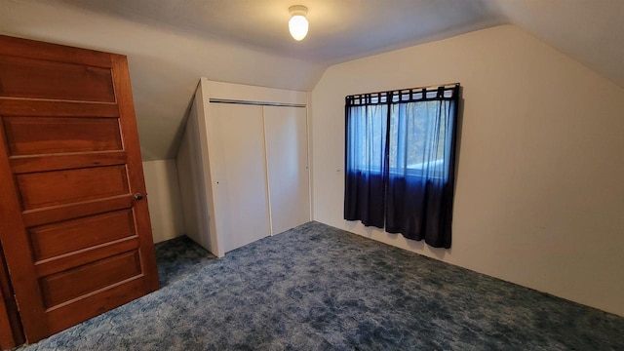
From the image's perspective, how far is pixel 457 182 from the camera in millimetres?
2545

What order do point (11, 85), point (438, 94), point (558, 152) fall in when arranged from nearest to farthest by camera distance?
point (11, 85), point (558, 152), point (438, 94)

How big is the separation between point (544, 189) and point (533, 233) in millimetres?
392

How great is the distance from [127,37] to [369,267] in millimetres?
2928

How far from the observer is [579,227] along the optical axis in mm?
2004

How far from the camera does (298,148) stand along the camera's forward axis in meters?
3.68

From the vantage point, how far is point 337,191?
3.63 metres

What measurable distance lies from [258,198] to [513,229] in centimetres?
271

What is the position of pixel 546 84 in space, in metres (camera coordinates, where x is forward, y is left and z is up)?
(2.00, -1.84, 0.72)

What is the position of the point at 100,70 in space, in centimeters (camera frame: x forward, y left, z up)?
(191, 158, 79)

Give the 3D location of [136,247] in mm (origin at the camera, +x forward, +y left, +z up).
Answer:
(2188, 1511, -615)

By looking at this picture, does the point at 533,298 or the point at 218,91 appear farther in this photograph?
the point at 218,91

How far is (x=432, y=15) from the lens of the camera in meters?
1.91

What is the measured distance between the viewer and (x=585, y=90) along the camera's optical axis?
1.86 meters

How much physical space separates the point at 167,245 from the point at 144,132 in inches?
58.3

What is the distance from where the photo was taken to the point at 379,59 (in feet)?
9.51

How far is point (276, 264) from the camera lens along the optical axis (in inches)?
109

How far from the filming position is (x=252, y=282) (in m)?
2.45

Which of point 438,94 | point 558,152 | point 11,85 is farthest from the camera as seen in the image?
point 438,94

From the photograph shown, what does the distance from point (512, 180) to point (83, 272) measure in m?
3.61

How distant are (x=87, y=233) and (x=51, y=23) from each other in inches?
57.7

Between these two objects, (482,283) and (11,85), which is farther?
(482,283)

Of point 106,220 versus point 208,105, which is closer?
point 106,220
